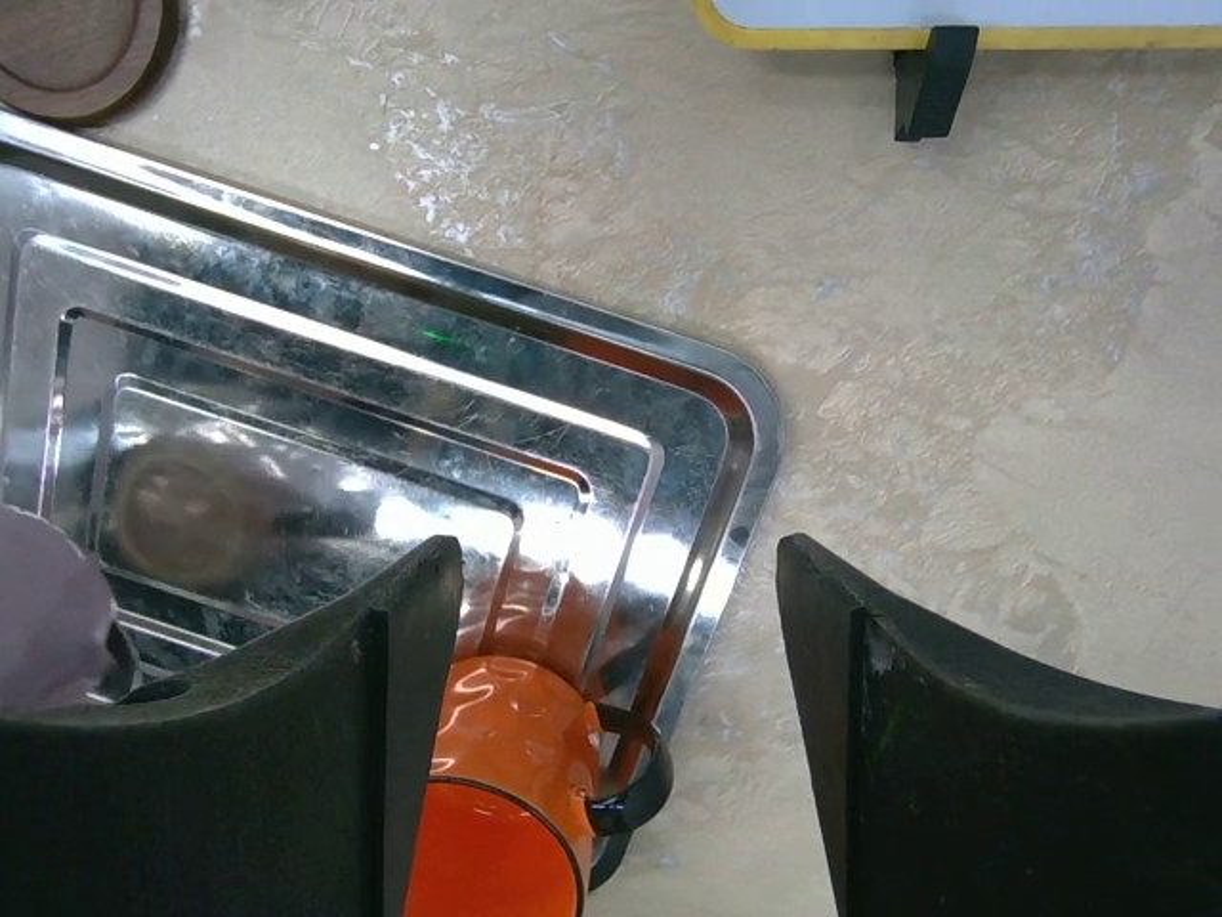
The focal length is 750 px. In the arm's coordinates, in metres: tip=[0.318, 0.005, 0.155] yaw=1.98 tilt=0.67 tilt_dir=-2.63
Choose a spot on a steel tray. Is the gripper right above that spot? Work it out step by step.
Steel tray: pixel (260, 396)
Going straight down, the gripper lands at: (650, 424)
Gap right in the image ≈ -0.156 m
Gap up in the image ≈ 0.010 m
Image right, in the arm's axes = (cos(yaw), sin(yaw)) = (cos(1.98), sin(1.98)) = (-0.398, 0.917)
Image up, in the arm's axes = (-sin(yaw), cos(yaw)) = (-0.917, -0.398)
Move = gap right × image right + gap up × image up = -0.156 × (-0.398, 0.917) + 0.010 × (-0.917, -0.398) = (0.053, -0.147) m
Goal = tip + move = (0.318, 0.005) + (0.053, -0.147) = (0.371, -0.142) m
Length of the move = √(0.053² + (-0.147)²) = 0.156 m
Lined up (within 0.02 m)? 0.156 ≥ 0.02, so no
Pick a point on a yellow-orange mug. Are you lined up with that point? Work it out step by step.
Yellow-orange mug: pixel (516, 810)
Going straight down, the gripper lands at: (650, 424)
Gap right in the image ≈ -0.039 m
Gap up in the image ≈ -0.111 m
Image right, in the arm's axes = (cos(yaw), sin(yaw)) = (cos(1.98), sin(1.98)) = (-0.398, 0.917)
Image up, in the arm's axes = (-sin(yaw), cos(yaw)) = (-0.917, -0.398)
Move = gap right × image right + gap up × image up = -0.039 × (-0.398, 0.917) + (-0.111) × (-0.917, -0.398) = (0.117, 0.008) m
Goal = tip + move = (0.318, 0.005) + (0.117, 0.008) = (0.435, 0.013) m
Length of the move = √(0.117² + 0.008²) = 0.117 m
Lined up (within 0.02 m)? 0.117 ≥ 0.02, so no
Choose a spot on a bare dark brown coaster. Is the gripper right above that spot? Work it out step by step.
Bare dark brown coaster: pixel (79, 58)
Going straight down, the gripper lands at: (650, 424)
Gap right in the image ≈ -0.204 m
Gap up in the image ≈ 0.132 m
Image right, in the arm's axes = (cos(yaw), sin(yaw)) = (cos(1.98), sin(1.98)) = (-0.398, 0.917)
Image up, in the arm's axes = (-sin(yaw), cos(yaw)) = (-0.917, -0.398)
Move = gap right × image right + gap up × image up = -0.204 × (-0.398, 0.917) + 0.132 × (-0.917, -0.398) = (-0.040, -0.240) m
Goal = tip + move = (0.318, 0.005) + (-0.040, -0.240) = (0.278, -0.235) m
Length of the move = √((-0.040)² + (-0.240)²) = 0.243 m
Lined up (within 0.02 m)? 0.243 ≥ 0.02, so no
